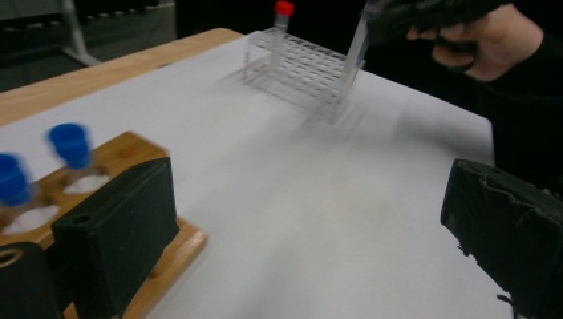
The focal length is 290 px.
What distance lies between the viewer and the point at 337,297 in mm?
225

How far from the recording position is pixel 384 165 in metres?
0.361

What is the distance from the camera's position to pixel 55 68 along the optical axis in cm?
149.0

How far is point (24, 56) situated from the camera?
152.1 cm

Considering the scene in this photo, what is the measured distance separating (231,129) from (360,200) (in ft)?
0.575

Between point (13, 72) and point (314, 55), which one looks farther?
point (13, 72)

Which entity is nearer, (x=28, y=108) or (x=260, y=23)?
(x=28, y=108)

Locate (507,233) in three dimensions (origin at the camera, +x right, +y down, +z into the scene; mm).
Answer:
(54, 17, 68)

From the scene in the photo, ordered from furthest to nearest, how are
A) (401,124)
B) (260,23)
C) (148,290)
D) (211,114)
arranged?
(260,23), (401,124), (211,114), (148,290)

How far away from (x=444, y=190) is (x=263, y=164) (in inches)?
8.63

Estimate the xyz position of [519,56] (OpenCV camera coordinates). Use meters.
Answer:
(0.241, -0.105, 0.290)

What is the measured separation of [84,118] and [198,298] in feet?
0.820

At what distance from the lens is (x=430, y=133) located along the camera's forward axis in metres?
0.443

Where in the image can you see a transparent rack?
[299,71]

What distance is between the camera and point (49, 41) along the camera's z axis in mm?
1676

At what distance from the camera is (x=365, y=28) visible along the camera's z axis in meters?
0.265

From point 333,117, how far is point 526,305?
0.365m

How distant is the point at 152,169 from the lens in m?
0.077
